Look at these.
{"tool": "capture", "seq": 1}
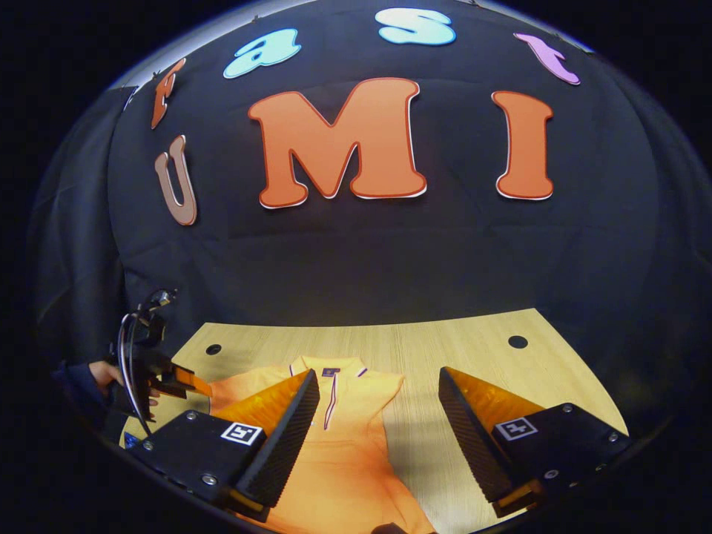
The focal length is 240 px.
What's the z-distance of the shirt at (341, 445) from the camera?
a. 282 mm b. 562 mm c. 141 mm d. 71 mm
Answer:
a
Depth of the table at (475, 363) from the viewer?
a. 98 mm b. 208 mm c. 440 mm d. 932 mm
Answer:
c
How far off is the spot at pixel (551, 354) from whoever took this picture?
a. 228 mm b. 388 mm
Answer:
b
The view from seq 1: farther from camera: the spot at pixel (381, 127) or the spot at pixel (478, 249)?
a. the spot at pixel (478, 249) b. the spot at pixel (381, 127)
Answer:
a
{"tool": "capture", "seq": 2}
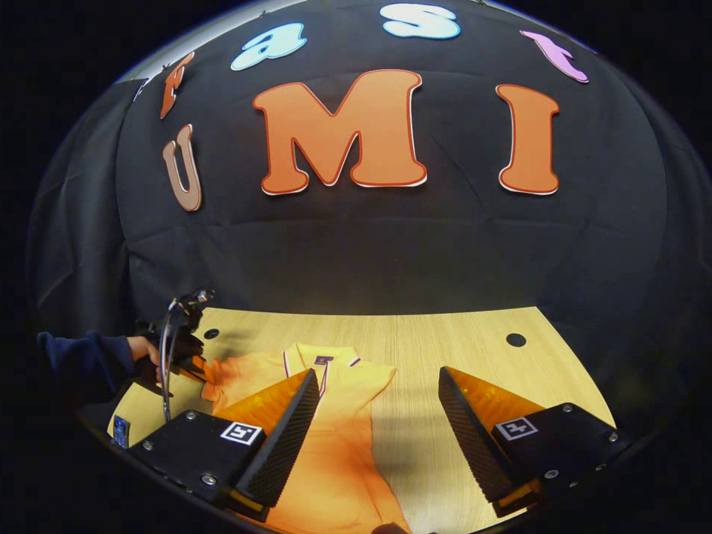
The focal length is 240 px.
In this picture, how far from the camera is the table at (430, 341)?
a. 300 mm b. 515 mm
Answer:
b
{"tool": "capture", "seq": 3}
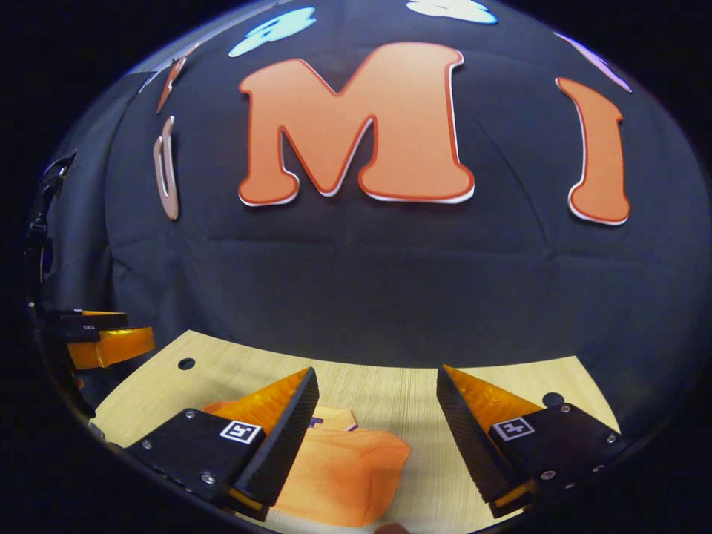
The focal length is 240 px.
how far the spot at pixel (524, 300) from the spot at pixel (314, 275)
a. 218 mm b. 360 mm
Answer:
b
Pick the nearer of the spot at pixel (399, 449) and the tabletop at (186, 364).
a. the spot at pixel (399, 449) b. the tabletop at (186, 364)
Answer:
a
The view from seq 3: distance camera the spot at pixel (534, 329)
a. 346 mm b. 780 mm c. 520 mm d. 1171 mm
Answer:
a
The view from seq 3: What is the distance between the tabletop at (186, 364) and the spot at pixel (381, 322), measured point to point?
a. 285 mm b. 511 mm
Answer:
b
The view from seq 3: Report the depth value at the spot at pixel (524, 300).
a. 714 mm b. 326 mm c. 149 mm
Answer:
b
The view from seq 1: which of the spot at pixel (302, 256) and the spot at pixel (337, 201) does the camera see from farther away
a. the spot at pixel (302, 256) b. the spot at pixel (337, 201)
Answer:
a
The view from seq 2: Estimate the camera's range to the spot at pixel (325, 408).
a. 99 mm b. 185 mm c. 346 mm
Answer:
c
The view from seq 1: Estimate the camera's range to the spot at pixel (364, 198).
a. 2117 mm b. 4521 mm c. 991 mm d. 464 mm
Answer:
d
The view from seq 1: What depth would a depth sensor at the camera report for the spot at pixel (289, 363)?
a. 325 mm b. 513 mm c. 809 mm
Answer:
b
